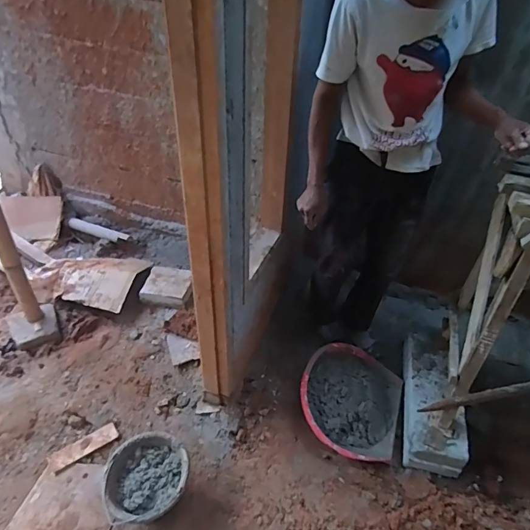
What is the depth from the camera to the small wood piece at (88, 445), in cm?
144.6
